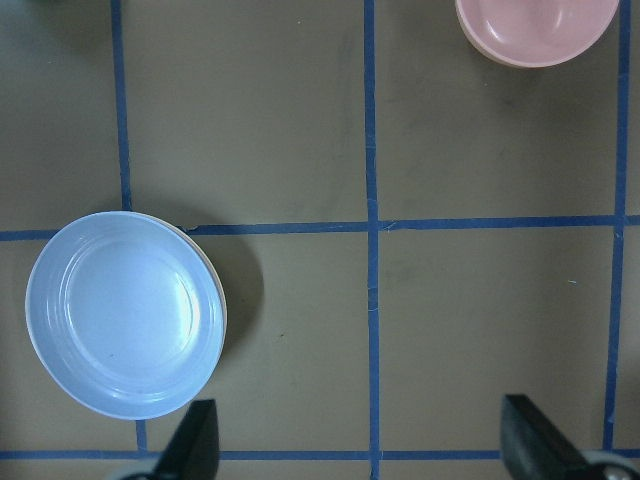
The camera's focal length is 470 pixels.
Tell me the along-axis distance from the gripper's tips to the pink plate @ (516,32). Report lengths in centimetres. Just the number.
29.8
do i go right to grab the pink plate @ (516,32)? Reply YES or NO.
YES
